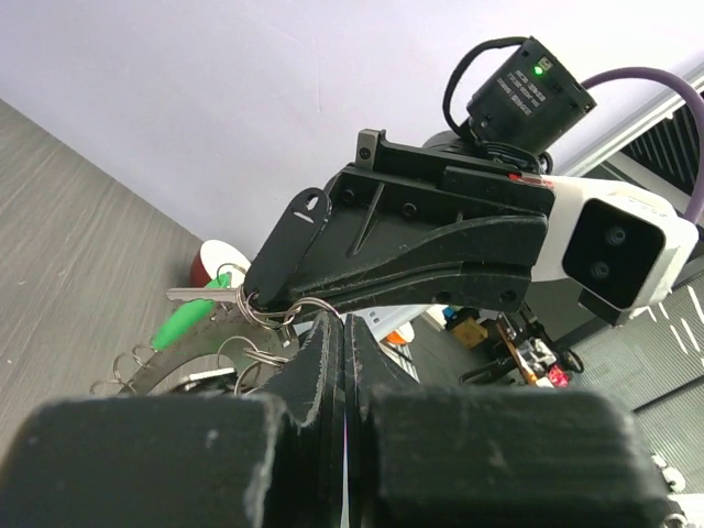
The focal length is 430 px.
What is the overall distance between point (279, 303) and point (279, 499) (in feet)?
0.397

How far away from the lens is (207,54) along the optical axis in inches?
25.56

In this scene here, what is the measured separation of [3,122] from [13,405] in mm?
406

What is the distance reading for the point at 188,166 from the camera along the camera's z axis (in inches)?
29.62

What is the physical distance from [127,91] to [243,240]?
1.071 feet

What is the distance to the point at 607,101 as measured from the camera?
79.3 centimetres

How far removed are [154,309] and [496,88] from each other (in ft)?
1.687

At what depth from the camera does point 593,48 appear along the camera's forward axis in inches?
28.79

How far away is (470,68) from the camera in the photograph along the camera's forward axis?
723mm

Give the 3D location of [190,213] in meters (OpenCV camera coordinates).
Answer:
(-0.304, -0.098, 0.808)

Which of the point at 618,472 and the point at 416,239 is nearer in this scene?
the point at 618,472

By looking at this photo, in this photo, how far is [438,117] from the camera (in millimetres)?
770

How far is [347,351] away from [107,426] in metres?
0.074

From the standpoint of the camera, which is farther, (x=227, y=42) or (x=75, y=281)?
(x=227, y=42)

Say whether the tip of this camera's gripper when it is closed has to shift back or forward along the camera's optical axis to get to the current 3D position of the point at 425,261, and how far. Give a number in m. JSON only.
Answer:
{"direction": "forward", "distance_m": 0.035}

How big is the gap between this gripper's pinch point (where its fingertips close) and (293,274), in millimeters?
27

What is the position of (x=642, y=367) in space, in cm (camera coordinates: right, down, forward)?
(268.9, 94.3, 396.1)

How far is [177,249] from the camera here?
707 mm

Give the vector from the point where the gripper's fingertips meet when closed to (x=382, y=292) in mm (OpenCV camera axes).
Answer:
(15, -8, 27)

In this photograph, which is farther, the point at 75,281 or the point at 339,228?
the point at 75,281

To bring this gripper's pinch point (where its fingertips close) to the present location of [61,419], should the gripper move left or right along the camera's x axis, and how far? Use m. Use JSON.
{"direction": "left", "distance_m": 0.019}

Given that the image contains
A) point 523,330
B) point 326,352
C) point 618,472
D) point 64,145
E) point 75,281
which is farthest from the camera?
point 523,330

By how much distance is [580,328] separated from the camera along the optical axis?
435.5 cm

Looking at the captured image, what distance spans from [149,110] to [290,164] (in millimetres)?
244

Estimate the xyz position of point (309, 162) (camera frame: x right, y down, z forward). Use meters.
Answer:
(-0.079, -0.189, 0.787)

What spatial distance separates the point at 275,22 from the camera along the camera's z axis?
0.637 m

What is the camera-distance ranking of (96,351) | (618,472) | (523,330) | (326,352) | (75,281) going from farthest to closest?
(523,330)
(75,281)
(96,351)
(326,352)
(618,472)
